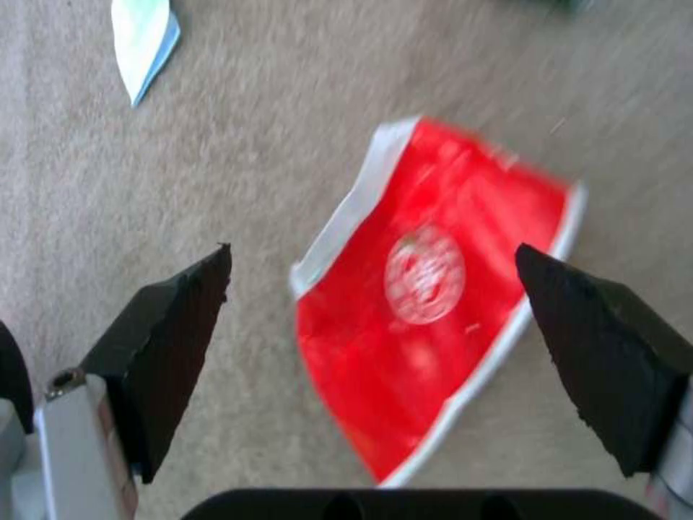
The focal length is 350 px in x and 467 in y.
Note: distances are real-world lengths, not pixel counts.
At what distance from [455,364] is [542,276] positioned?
0.082 m

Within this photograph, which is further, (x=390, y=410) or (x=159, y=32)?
(x=159, y=32)

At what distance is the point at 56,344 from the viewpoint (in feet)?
1.192

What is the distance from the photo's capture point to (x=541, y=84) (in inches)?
7.93

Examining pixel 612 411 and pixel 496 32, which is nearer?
pixel 612 411

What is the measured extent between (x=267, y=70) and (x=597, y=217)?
24.6 cm

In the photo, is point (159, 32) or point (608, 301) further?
point (159, 32)

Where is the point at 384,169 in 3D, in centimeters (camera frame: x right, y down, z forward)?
(2.0, -3.5, 18.0)

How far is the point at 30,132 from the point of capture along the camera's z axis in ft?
1.419

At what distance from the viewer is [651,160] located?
0.577ft

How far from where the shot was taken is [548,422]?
0.593ft

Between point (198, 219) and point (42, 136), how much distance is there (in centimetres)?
28.1

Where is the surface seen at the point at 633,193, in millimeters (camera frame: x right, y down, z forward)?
(148, -26, 177)

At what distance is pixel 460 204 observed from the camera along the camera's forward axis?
0.571ft

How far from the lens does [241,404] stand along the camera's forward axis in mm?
260

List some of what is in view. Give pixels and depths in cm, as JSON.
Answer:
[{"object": "flattened red wrapper", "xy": [434, 297], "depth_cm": 17.8}]

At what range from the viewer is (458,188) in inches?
6.85

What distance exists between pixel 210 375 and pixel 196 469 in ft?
0.179
